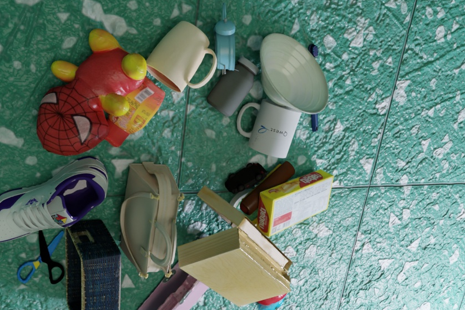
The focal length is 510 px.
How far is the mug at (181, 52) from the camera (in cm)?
89.2
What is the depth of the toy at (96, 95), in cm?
84.0
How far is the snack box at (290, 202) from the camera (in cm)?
111.5
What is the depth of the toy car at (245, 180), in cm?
107.8
